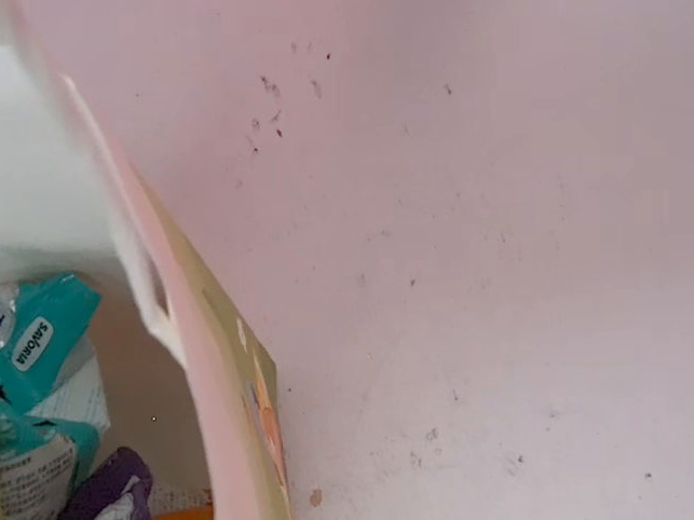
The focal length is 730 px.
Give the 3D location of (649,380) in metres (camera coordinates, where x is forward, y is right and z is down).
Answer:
(0.375, 0.140, 0.056)

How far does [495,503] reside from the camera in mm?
348

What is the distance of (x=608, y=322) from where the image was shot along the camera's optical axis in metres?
0.386

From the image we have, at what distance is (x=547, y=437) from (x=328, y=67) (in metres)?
0.231

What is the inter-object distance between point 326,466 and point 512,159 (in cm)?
18.7

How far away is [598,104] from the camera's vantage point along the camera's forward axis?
0.438 meters

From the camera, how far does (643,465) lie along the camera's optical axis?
1.176 ft

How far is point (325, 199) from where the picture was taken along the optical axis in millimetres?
412

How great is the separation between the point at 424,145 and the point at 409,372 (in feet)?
0.408

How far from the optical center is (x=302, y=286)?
0.390 m

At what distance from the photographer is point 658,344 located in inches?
15.04

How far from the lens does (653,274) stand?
0.397 m

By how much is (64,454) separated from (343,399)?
15.4cm

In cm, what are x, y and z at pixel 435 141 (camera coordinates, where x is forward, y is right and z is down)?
(42.7, 4.4, -5.9)

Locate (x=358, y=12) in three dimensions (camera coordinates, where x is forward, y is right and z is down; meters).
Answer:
(0.463, 0.001, -0.137)

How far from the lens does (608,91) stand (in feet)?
1.447

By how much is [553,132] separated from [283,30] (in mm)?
166

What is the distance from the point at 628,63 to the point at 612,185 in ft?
0.238
